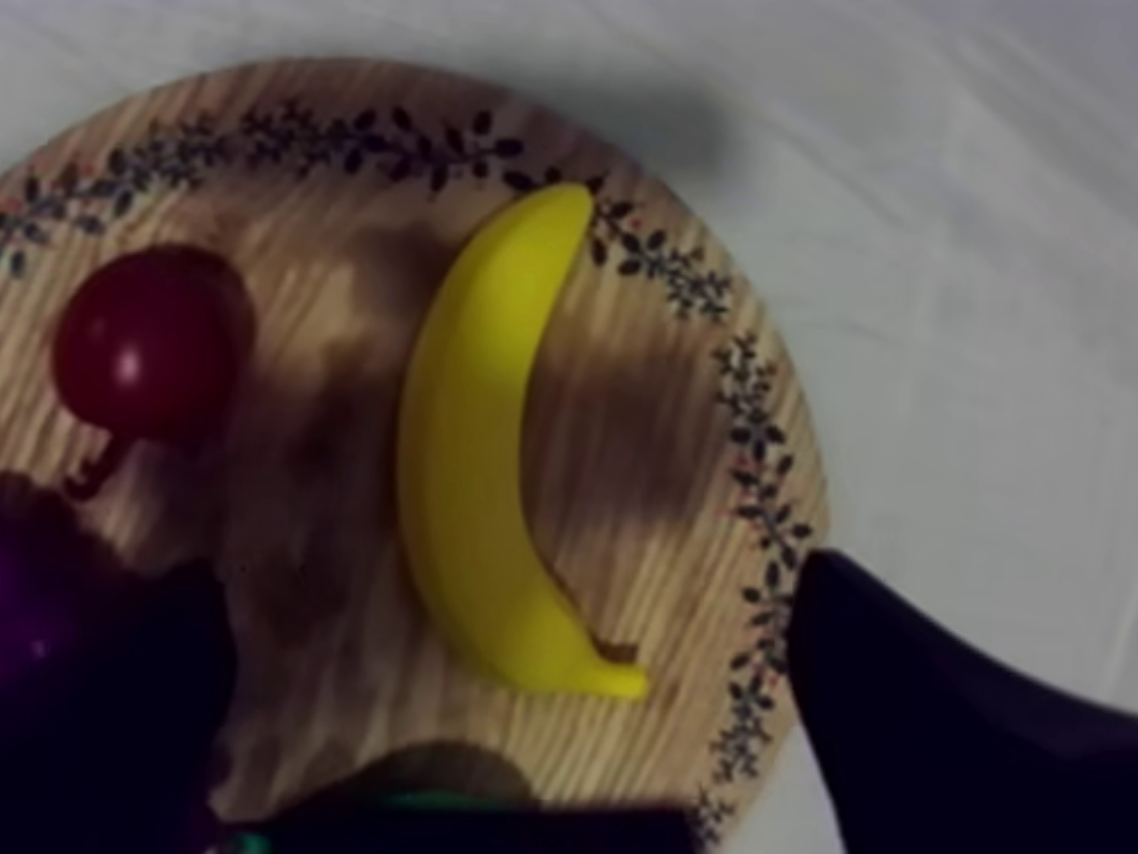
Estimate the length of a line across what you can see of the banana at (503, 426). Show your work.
Physical size ≈ 12.2 cm
Edges: (481, 230), (533, 688)
Apparent size = √((533 - 481)² + (688 - 230)²) = 461 px
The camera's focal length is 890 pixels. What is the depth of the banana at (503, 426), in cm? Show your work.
Distance = focal length · physical size / apparent size = 890 · 12.2 / 461 = 23.6 cm
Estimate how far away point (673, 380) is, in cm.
25.7
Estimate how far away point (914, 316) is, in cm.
28.5
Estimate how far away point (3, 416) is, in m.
0.202
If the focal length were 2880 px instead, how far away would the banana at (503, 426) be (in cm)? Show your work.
Distance = focal length · physical size / apparent size = 2880 · 12.2 / 461 = 76.2 cm
